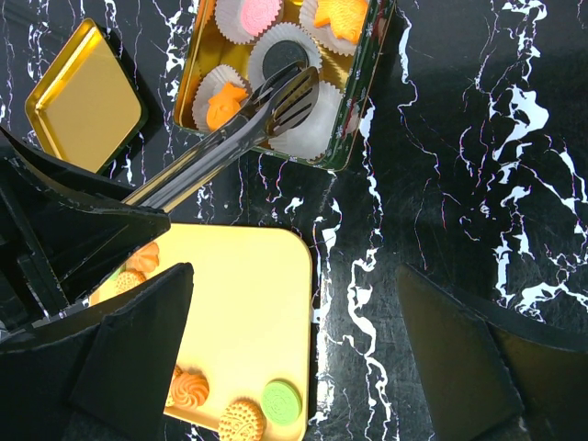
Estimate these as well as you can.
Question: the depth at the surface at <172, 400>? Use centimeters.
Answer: 40.3

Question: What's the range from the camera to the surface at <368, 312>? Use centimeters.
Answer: 32.8

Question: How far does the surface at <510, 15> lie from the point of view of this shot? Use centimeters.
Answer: 27.8

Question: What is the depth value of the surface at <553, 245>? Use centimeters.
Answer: 26.9

